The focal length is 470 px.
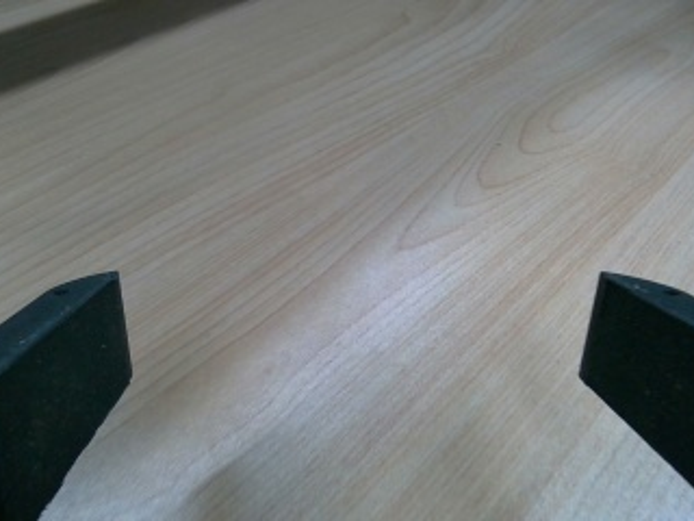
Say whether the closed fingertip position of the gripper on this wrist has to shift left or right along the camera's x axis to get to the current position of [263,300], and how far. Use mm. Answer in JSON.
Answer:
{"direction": "left", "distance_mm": 27}

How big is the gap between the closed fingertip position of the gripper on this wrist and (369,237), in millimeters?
64

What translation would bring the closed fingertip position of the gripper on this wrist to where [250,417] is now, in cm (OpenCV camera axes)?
(-2.6, 3.6, 1.4)

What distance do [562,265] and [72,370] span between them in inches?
6.10

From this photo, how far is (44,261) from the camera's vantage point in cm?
16.1

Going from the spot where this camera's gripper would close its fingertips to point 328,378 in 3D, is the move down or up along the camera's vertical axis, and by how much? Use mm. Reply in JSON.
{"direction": "down", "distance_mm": 27}

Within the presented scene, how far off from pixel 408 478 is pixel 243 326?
65 mm

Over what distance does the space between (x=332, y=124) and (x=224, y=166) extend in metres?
0.06

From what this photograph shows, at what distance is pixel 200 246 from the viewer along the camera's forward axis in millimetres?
170

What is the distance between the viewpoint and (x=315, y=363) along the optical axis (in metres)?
0.14

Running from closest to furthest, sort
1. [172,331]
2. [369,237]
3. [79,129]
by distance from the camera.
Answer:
1. [172,331]
2. [369,237]
3. [79,129]

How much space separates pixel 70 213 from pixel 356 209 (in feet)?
0.37

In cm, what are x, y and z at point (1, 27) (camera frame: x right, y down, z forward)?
(-23.3, -15.8, 29.6)

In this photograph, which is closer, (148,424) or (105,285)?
(105,285)

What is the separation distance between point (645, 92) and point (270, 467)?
258 mm

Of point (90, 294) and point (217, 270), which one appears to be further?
point (217, 270)

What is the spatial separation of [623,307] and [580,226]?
0.11 m

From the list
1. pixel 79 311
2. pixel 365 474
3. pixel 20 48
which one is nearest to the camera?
pixel 79 311

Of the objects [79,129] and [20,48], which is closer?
[79,129]

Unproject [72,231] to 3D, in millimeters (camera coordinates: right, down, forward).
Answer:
(-105, -11, 172)

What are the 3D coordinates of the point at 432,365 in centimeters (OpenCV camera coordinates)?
(2.5, 3.1, 14.1)

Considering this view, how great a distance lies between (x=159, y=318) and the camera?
0.15 m

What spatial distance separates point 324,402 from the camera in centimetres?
13.2

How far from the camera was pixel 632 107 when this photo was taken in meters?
0.24

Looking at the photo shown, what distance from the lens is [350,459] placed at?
0.12 m

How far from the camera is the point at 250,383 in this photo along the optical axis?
13.4 cm

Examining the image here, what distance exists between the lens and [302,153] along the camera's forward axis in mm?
209
